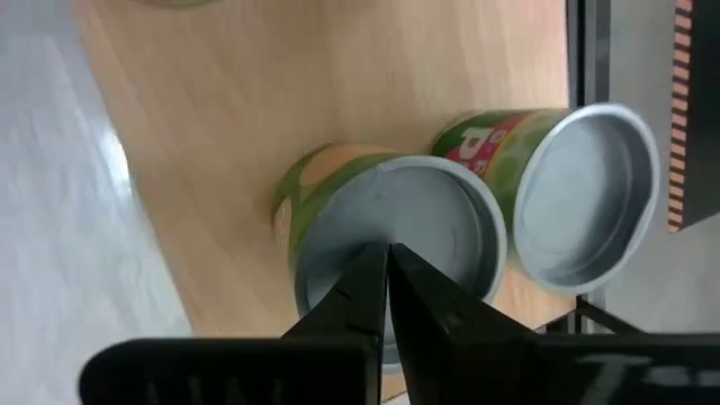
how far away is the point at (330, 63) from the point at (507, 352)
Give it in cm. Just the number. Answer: 12.4
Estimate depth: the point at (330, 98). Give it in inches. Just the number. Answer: 5.6
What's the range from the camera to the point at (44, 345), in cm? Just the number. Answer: 16.4
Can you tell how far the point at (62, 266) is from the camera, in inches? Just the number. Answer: 6.3
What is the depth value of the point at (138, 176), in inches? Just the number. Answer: 4.9
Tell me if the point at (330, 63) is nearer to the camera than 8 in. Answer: Yes
